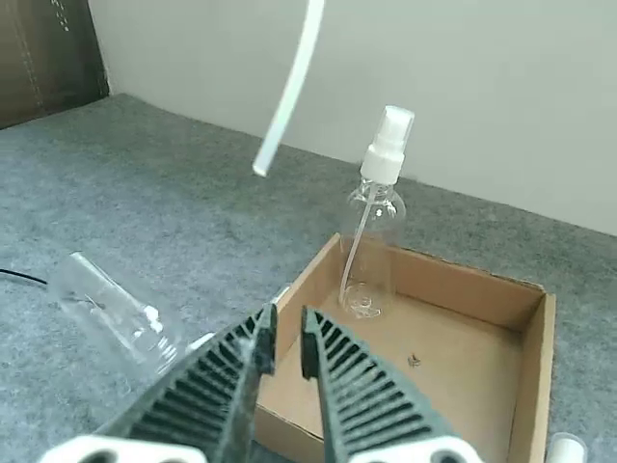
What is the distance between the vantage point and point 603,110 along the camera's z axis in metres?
0.36

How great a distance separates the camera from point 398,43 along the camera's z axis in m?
0.42

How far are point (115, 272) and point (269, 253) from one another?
0.12 meters

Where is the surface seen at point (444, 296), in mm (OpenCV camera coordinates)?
(91, 47, 317)

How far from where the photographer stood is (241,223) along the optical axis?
410mm

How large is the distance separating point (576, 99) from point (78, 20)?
642mm

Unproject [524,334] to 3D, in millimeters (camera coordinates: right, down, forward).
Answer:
(140, 69, 297)

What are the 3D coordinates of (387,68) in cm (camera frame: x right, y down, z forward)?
(6.8, -16.5, 44.0)

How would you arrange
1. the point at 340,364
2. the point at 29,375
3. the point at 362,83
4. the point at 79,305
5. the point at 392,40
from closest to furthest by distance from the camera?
the point at 340,364 → the point at 29,375 → the point at 79,305 → the point at 392,40 → the point at 362,83

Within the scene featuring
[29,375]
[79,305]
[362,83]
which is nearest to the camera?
[29,375]

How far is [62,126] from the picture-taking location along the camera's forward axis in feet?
1.95

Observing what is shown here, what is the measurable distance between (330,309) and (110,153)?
0.37 m

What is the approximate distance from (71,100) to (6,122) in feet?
0.31

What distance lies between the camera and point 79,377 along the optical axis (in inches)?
10.62

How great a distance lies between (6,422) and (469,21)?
445 millimetres

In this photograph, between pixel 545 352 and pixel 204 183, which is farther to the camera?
pixel 204 183

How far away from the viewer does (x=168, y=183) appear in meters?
0.47

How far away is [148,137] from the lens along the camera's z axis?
1.868 feet

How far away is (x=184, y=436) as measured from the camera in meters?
0.08

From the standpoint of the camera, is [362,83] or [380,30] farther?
[362,83]

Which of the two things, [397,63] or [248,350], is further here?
[397,63]

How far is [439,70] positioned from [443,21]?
4.2 cm

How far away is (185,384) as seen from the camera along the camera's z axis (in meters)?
0.09
